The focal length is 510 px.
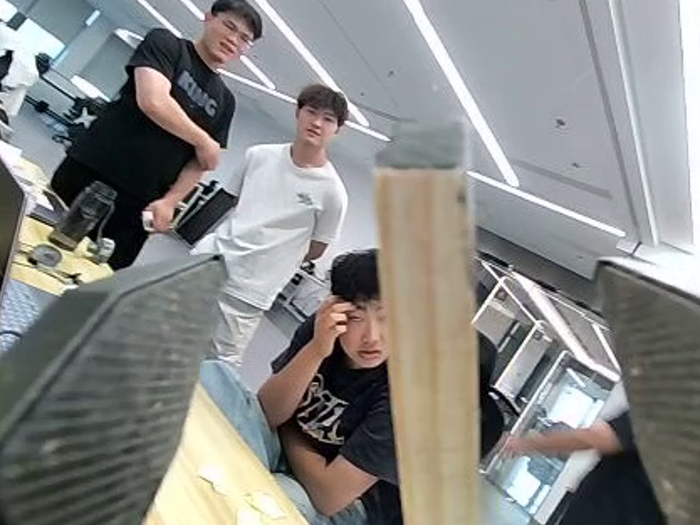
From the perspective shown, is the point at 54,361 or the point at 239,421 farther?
the point at 239,421

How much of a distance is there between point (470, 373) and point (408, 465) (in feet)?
0.070

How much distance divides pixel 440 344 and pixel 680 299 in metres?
0.034

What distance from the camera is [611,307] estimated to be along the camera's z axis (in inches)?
3.42

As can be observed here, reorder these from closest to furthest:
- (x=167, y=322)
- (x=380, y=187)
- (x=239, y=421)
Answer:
(x=380, y=187) < (x=167, y=322) < (x=239, y=421)

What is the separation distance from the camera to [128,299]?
0.242 feet

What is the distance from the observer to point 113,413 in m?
0.075

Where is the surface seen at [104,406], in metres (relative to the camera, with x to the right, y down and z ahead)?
(-0.032, 0.019, 0.073)

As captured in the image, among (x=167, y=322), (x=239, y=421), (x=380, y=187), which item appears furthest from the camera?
(x=239, y=421)

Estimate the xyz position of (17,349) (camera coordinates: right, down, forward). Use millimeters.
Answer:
(-39, 11, 67)

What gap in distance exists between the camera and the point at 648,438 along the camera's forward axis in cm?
7.4

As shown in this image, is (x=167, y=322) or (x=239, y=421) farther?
(x=239, y=421)

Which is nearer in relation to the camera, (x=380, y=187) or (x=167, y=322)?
(x=380, y=187)

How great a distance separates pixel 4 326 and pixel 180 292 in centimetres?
90.0

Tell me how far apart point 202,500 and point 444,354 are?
77.9cm

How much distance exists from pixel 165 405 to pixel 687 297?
0.255 ft

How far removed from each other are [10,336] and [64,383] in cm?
89.3

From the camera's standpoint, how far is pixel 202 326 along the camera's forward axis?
0.302 feet

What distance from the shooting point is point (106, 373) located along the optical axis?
7.1 cm

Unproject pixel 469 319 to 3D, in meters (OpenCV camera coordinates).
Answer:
(0.016, 0.008, 0.066)

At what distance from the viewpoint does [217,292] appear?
0.097m

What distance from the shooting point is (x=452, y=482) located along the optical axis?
0.280 ft

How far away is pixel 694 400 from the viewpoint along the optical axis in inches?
2.49
